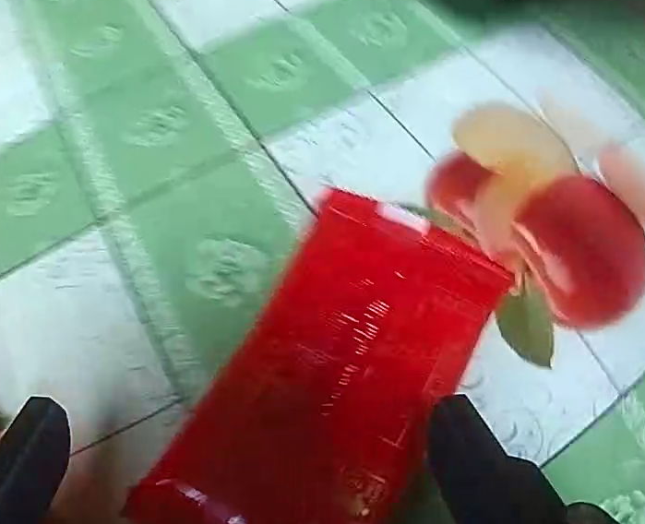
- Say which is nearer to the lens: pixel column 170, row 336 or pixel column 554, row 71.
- Pixel column 170, row 336.
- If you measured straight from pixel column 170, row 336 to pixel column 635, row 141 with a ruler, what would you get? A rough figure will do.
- 179mm.
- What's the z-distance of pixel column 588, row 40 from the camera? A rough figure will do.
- 218mm.
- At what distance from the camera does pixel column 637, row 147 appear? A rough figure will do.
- 188mm.
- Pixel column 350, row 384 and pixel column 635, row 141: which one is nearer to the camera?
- Pixel column 350, row 384.
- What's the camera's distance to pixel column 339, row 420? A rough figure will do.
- 131mm.
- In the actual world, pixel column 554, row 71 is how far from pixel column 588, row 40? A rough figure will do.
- 34mm.
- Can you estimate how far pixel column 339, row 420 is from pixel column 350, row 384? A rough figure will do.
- 9mm.
